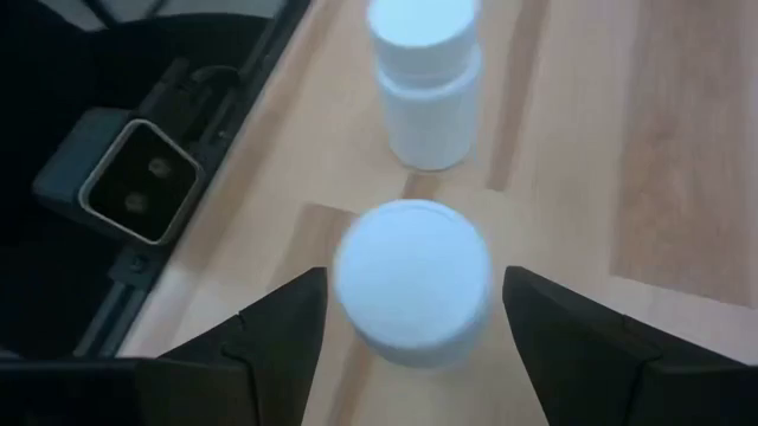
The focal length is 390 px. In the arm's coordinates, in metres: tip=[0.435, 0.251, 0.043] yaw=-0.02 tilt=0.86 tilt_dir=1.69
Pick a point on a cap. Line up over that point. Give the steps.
Cap: pixel (411, 276)
Spot straight below the gripper: (416, 281)
Error right in the picture ~ 0.001 m
Error up in the picture ~ -0.006 m
Picture right, in the arm's axes = (cos(yaw), sin(yaw)) = (cos(-0.02), sin(-0.02)) = (1.000, -0.020)
Picture up, in the arm's axes = (-sin(yaw), cos(yaw)) = (0.020, 1.000)
Move = error right * picture right + error up * picture up = 0.001 * (1.000, -0.020) + (-0.006) * (0.020, 1.000) = (0.001, -0.006) m
Target = tip + move = (0.435, 0.251) + (0.001, -0.006) = (0.436, 0.245) m
Length of the move = sqrt(0.001**2 + (-0.006)**2) = 0.006 m
Lined up already (within 0.02 m)? 0.006 < 0.02, so yes
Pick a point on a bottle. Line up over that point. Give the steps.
Bottle: pixel (428, 52)
Spot straight below the gripper: (416, 281)
Error right in the picture ~ 0.009 m
Error up in the picture ~ 0.066 m
Picture right, in the arm's axes = (cos(yaw), sin(yaw)) = (cos(-0.02), sin(-0.02)) = (1.000, -0.020)
Picture up, in the arm's axes = (-sin(yaw), cos(yaw)) = (0.020, 1.000)
Move = error right * picture right + error up * picture up = 0.009 * (1.000, -0.020) + 0.066 * (0.020, 1.000) = (0.010, 0.066) m
Target = tip + move = (0.435, 0.251) + (0.010, 0.066) = (0.445, 0.317) m
Length of the move = sqrt(0.010**2 + 0.066**2) = 0.067 m
Lined up already (within 0.02 m)? 0.067 >= 0.02, so no
